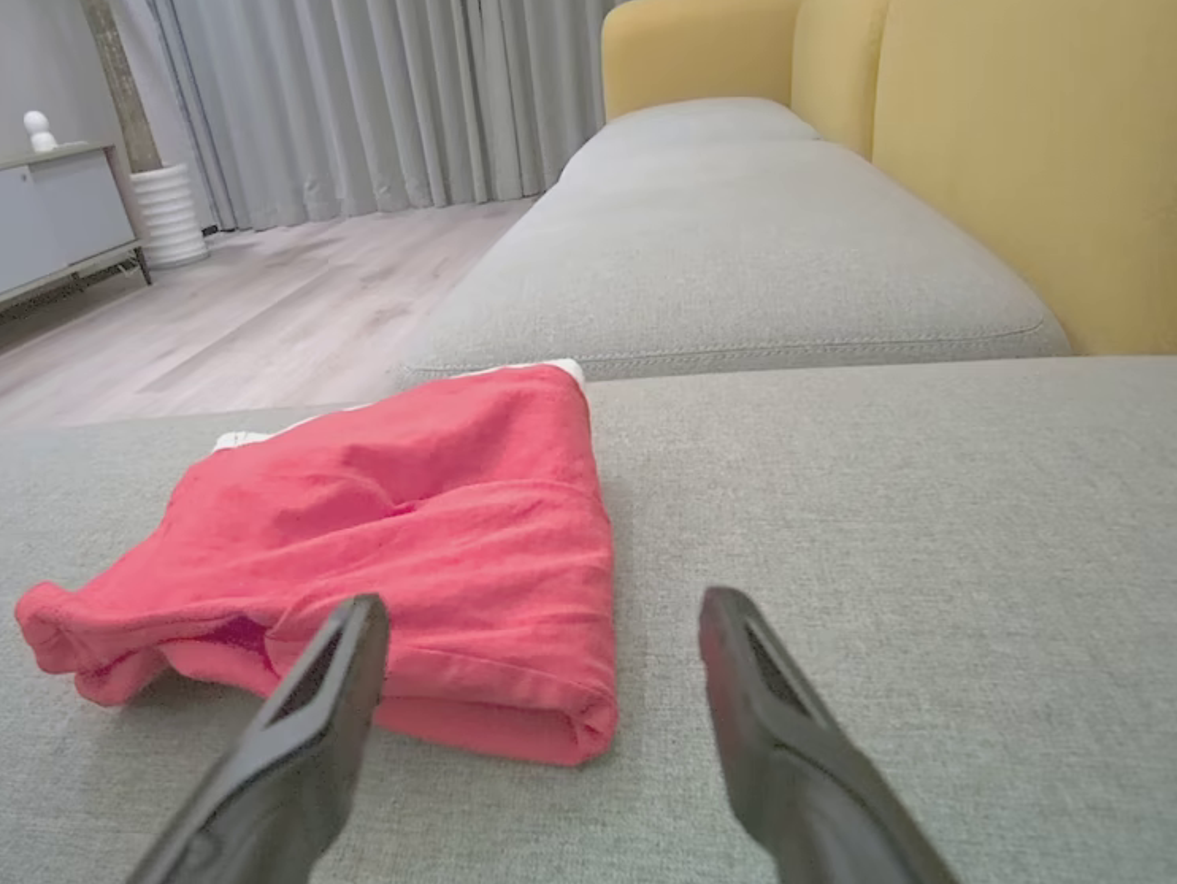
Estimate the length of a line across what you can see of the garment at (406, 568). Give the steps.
Physical size ≈ 15.2 cm
Opposite edges: (96, 578), (611, 563)
Apparent size = √((611 − 96)² + (578 − 563)²) = 515 px
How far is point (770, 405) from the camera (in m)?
0.384
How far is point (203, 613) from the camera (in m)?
0.200
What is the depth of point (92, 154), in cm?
263.0
